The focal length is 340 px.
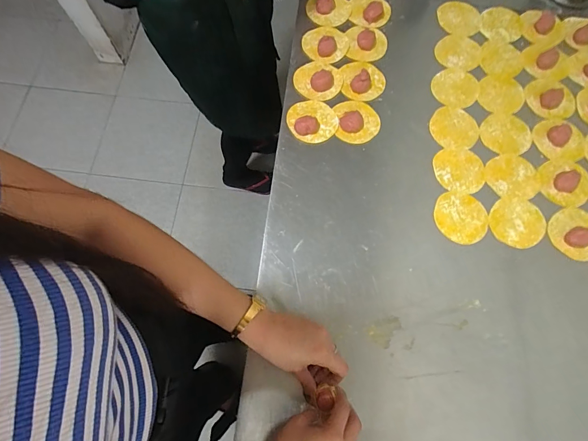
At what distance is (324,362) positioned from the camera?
0.392m

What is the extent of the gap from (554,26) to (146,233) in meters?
0.792

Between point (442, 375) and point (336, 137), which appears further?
point (336, 137)

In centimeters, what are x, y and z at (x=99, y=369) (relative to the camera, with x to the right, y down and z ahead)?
(-10.5, 8.0, 18.2)

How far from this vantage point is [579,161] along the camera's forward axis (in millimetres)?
556

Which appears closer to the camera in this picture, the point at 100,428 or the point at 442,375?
the point at 100,428

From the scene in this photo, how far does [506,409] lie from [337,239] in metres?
0.311

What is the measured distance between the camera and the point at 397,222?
0.519 m

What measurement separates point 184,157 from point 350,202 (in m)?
1.052

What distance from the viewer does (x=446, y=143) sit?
56.5 cm

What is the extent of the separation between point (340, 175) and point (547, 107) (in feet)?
1.259

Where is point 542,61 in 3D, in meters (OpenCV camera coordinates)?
(0.447, -0.286, 0.608)

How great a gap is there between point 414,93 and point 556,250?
336 mm

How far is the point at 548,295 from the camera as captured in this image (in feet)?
1.596

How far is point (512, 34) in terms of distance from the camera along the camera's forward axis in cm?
62.5

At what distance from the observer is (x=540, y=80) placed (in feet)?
1.964

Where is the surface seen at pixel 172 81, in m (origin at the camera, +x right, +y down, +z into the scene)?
(-0.506, -0.579, 1.404)

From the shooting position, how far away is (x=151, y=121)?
4.691 ft

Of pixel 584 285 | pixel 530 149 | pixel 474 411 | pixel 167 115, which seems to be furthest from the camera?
pixel 167 115

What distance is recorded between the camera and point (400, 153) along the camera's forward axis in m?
0.558

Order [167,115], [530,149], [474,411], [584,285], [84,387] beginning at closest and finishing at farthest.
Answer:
[84,387], [474,411], [584,285], [530,149], [167,115]

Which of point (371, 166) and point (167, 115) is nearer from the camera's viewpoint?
point (371, 166)

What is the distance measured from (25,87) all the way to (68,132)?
0.257 metres
